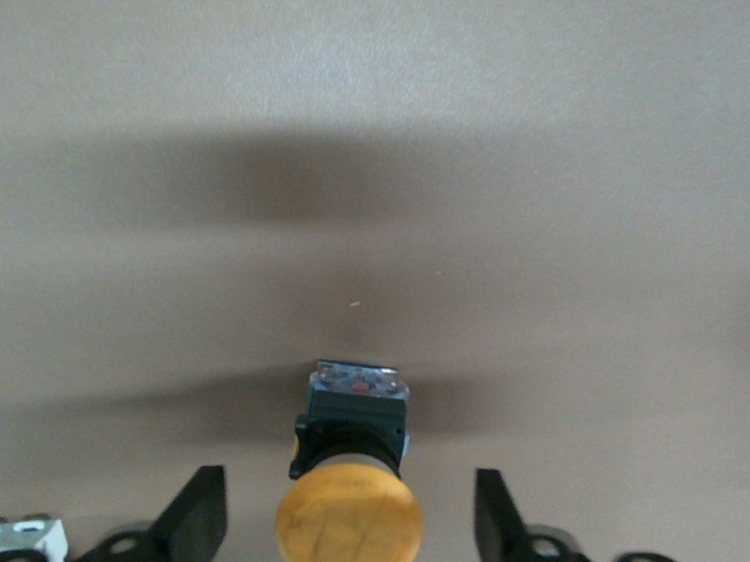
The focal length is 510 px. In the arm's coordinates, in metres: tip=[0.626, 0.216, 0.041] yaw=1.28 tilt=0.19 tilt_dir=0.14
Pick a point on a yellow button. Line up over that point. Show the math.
Yellow button: at (348, 525)
Spot straight below the gripper: (354, 489)
Offset right in the image ≈ -0.002 m
Offset up in the image ≈ 0.015 m, ignoring height (the point only appears below the landing spot because of the viewpoint)
Image right, in the arm's axes = (cos(yaw), sin(yaw)) = (cos(1.28), sin(1.28)) = (0.287, 0.958)
Image up, in the arm's axes = (-sin(yaw), cos(yaw)) = (-0.958, 0.287)
Move = offset right × image right + offset up × image up = -0.002 × (0.287, 0.958) + 0.015 × (-0.958, 0.287) = (-0.015, 0.002) m
Target = tip + move = (0.626, 0.216) + (-0.015, 0.002) = (0.611, 0.218) m
Length of the move = √((-0.015)² + 0.002²) = 0.015 m
Lined up already (within 0.02 m)? 0.015 < 0.02, so yes
